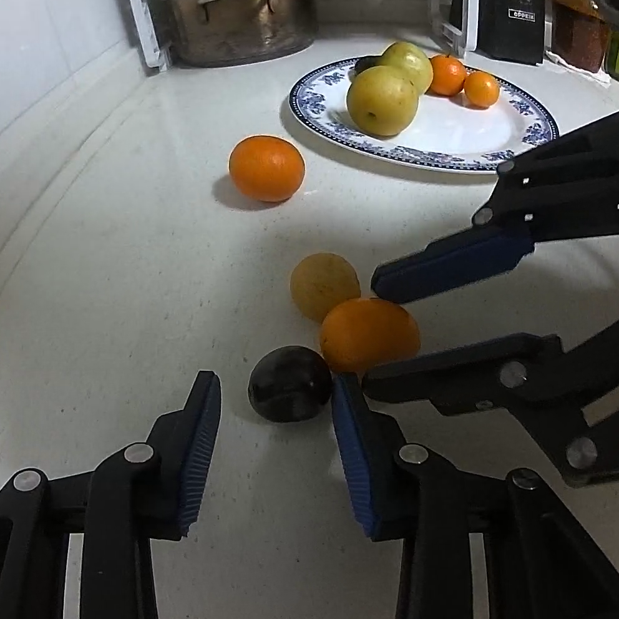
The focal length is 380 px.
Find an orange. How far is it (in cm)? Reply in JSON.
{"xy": [264, 166], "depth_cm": 18.6}
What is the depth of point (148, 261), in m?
0.192
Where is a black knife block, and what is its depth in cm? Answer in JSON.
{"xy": [510, 20], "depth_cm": 32.1}
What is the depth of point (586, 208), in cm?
8.7
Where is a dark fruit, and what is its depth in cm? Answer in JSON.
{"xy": [291, 380], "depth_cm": 11.7}
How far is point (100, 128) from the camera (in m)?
0.323
